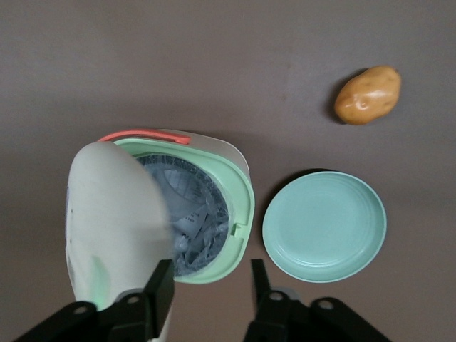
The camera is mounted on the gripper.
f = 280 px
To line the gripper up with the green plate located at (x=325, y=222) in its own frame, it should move 167 mm right and 72 mm down.
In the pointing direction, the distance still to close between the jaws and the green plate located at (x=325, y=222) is 301 mm.
